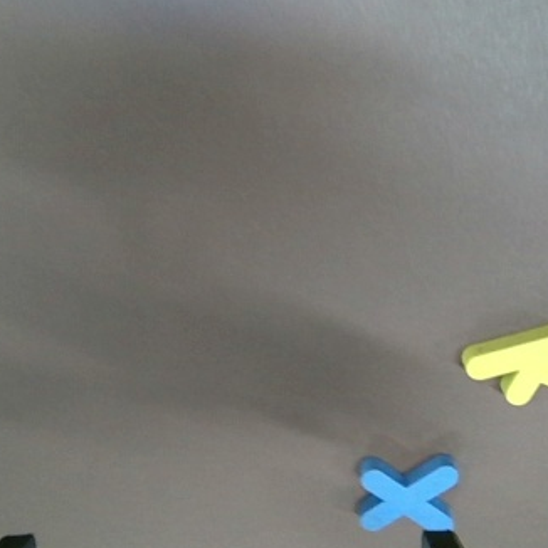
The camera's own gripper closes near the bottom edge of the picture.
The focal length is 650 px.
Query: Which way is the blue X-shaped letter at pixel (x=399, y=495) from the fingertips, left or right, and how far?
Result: Roughly 0.053 m right.
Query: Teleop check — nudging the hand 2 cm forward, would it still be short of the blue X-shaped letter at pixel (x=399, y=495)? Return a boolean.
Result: true
